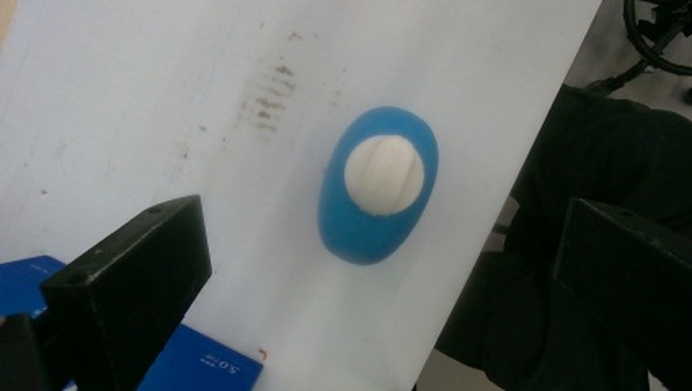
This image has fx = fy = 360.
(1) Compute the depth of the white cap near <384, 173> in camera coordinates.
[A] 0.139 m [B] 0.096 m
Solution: A
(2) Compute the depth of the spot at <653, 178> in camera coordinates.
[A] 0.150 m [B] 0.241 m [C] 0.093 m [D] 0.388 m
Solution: D
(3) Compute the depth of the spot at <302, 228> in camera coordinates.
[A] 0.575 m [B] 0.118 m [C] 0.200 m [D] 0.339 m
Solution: D
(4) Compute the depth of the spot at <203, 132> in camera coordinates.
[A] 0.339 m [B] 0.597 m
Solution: A
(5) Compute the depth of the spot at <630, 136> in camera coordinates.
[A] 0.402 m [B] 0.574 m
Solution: A
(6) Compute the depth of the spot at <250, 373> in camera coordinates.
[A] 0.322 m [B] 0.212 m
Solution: A
